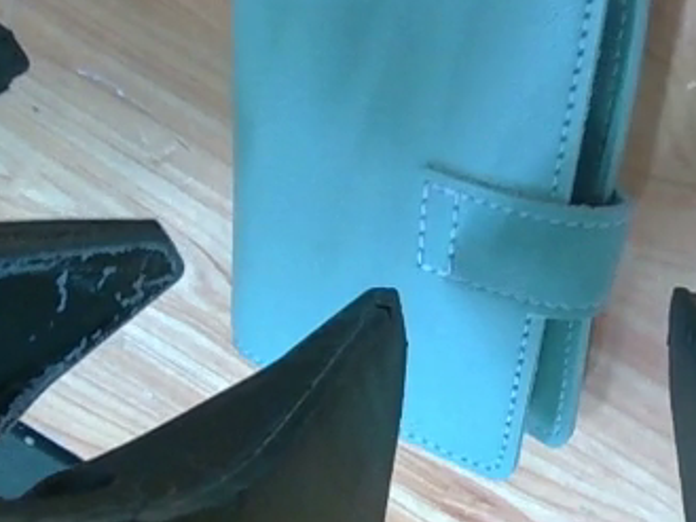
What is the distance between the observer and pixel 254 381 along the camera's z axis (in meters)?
0.11

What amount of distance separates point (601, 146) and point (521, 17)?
2.6cm

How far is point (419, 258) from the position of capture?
0.17 meters

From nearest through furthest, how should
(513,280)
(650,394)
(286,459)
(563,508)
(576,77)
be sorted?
(286,459)
(576,77)
(513,280)
(650,394)
(563,508)

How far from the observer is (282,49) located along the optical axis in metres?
0.17

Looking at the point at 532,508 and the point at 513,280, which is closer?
the point at 513,280

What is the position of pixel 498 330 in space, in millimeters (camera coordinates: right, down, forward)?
(28, 13, 165)

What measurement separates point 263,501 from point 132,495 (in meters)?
0.01

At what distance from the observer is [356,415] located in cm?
11.6

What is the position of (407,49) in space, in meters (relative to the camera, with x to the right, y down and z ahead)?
(0.010, -0.036, 0.154)

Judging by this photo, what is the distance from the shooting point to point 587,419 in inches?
7.59

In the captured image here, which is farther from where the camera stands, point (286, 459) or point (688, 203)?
point (688, 203)

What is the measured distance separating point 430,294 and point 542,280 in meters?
0.02

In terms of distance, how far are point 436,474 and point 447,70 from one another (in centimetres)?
10.9

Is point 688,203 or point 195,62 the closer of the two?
point 688,203

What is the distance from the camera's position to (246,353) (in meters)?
0.21

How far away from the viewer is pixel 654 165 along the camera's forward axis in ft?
0.53

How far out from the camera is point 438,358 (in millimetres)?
176

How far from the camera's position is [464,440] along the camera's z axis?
18.1cm

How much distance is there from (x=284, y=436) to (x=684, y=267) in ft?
0.34

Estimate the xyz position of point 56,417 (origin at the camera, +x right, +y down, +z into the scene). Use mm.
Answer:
(-79, 43, 279)

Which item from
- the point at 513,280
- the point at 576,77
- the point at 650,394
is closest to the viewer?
the point at 576,77

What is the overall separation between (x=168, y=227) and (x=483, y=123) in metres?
0.10
